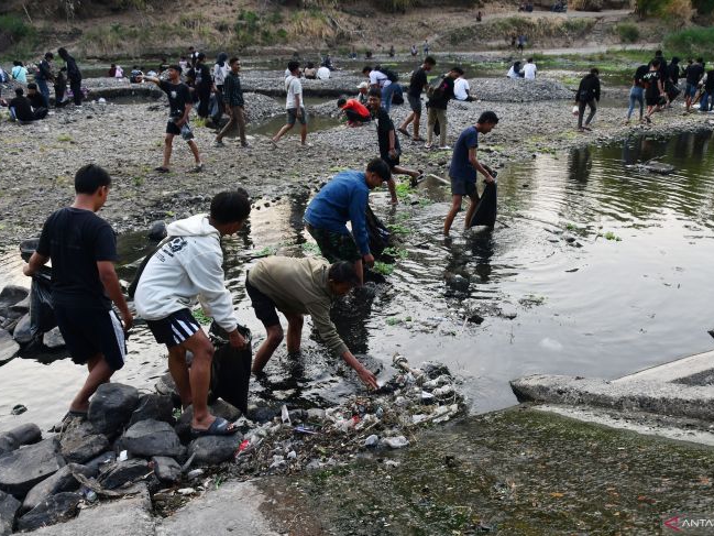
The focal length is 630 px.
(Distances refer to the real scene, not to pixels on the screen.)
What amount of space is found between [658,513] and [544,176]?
11.2m

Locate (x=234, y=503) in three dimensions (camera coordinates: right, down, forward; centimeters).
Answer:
(-84, 162, 433)

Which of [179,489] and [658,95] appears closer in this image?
[179,489]

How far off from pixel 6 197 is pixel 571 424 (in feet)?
34.9

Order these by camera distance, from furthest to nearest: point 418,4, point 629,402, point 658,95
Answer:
point 418,4 > point 658,95 > point 629,402

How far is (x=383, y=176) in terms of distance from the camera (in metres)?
6.92

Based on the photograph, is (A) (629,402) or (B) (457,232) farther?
(B) (457,232)

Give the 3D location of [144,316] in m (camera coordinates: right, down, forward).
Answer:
(-1.58, 0.36, 4.67)

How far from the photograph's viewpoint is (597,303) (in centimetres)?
797

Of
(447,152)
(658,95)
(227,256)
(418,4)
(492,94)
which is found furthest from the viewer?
(418,4)

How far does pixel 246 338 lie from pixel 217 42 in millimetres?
48355

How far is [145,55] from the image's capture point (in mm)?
45625

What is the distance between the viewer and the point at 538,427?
17.2 feet

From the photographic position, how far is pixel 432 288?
8.30 meters

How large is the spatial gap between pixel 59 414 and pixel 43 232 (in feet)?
5.93

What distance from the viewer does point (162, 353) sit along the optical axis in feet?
22.3

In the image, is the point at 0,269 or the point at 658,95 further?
the point at 658,95

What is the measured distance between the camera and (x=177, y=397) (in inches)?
223

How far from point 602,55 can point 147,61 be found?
3194 centimetres

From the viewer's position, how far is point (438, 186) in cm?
1342

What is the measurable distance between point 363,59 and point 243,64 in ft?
28.4

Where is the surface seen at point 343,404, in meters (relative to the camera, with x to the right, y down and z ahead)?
(-0.12, 1.24, 5.74)

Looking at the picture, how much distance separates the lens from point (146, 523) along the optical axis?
13.2ft
